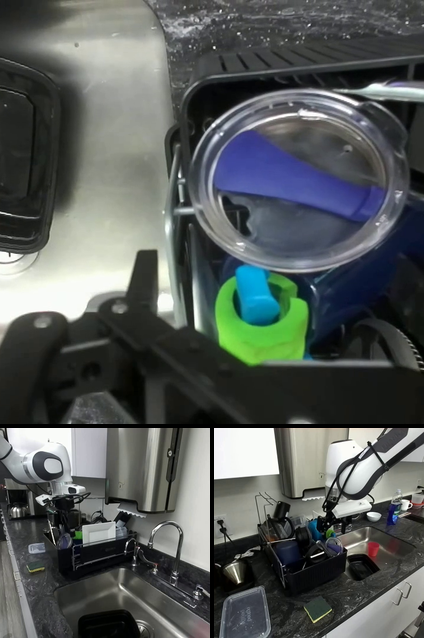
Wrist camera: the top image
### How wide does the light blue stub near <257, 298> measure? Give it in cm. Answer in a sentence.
Side to side, the width of the light blue stub near <257, 298> is about 1.4 centimetres.

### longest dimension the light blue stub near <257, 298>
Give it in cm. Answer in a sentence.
The real-world length of the light blue stub near <257, 298> comes to approximately 2.3 centimetres.

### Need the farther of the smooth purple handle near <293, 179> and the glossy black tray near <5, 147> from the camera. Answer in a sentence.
Of the pair the smooth purple handle near <293, 179> and the glossy black tray near <5, 147>, the one farther out is the glossy black tray.

